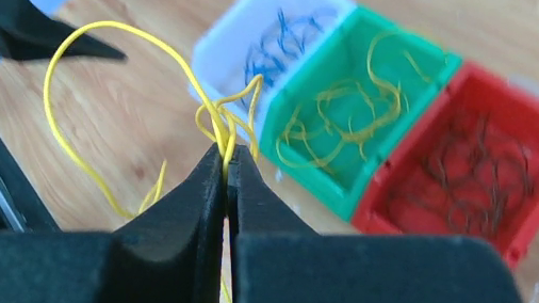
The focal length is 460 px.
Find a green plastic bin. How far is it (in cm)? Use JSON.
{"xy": [337, 181], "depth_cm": 47.6}
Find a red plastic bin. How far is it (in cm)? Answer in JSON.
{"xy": [477, 174], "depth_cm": 43.4}
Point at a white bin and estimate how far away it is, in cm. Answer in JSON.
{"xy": [289, 11], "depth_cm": 57.6}
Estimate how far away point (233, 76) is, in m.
0.575
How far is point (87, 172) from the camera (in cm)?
57.6
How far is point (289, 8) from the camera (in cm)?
57.2
